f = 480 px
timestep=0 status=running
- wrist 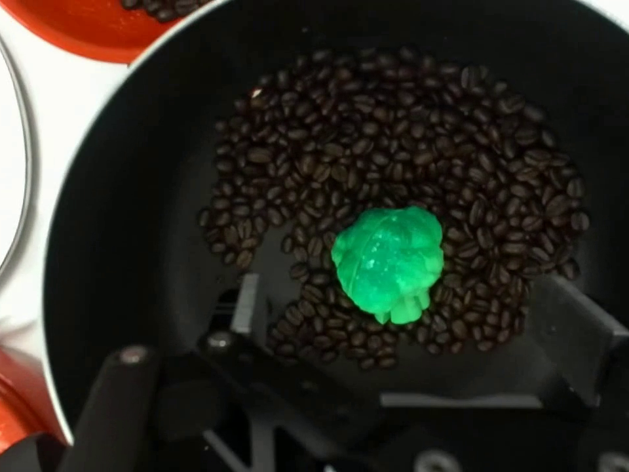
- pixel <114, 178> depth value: 19.7 centimeters.
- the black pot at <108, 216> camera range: 20.3 centimeters.
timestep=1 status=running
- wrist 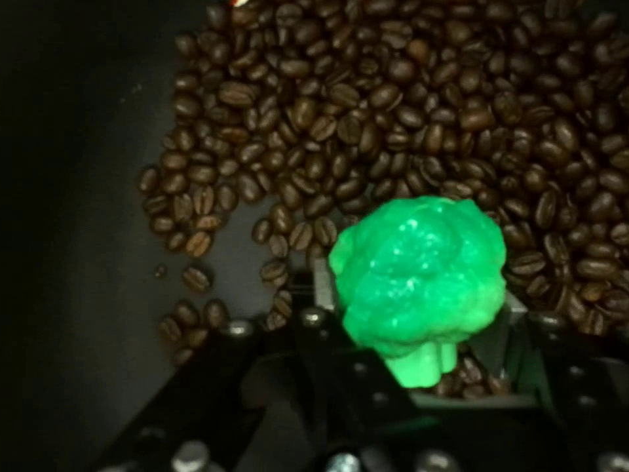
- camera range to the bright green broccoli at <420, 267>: 13.3 centimeters.
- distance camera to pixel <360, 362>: 10.0 centimeters.
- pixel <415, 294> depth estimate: 13.3 centimeters.
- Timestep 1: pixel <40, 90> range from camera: 14.1 centimeters.
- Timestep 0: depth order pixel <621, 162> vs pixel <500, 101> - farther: Pixel <500, 101>.
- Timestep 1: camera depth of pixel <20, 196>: 15.1 centimeters.
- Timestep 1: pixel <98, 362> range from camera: 18.3 centimeters.
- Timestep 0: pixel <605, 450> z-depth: 7.6 centimeters.
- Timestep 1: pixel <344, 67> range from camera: 17.2 centimeters.
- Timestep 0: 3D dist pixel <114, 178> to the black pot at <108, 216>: 1.7 centimeters.
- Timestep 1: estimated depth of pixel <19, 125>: 14.0 centimeters.
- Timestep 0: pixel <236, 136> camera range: 25.4 centimeters.
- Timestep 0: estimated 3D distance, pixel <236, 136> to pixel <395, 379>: 16.2 centimeters.
